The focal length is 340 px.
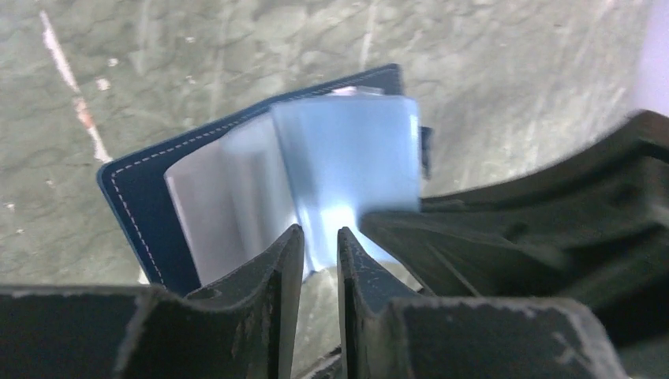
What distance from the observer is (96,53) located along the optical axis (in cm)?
11.8

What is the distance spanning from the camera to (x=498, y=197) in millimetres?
136

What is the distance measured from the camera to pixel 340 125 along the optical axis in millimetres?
150

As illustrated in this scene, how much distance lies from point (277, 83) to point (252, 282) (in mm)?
106

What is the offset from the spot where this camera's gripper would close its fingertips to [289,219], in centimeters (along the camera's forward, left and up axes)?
(2.3, 1.6, 0.4)

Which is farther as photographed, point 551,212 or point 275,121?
point 275,121

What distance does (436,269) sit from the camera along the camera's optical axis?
0.157m

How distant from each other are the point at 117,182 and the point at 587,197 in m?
0.163

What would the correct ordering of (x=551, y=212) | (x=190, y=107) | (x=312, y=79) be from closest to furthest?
(x=551, y=212), (x=190, y=107), (x=312, y=79)

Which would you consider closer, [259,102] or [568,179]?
[568,179]

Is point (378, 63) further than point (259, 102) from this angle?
Yes

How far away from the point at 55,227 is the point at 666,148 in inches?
7.96

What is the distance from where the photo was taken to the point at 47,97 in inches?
4.49

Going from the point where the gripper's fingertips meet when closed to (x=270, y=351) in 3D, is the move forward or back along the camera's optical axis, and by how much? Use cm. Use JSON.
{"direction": "back", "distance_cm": 7.4}

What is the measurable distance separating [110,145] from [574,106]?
423 millimetres

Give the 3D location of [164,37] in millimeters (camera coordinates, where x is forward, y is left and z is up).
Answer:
(129, 65, 59)

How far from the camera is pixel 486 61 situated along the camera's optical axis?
25.0 cm

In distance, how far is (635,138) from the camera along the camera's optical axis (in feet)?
0.334

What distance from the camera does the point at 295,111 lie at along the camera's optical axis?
0.502 feet

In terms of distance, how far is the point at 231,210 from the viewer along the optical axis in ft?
0.492

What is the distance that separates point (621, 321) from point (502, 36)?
0.719 feet

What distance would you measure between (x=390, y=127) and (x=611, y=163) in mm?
76

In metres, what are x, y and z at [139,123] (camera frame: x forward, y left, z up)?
(0.132, 0.076, 0.027)

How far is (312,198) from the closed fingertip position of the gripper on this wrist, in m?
0.028

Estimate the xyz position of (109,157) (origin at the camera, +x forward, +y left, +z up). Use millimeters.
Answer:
(129, 86, 13)

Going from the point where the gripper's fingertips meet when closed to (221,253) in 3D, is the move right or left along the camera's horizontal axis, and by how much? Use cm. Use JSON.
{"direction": "left", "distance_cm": 4.4}

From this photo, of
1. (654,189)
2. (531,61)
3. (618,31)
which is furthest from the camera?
(618,31)
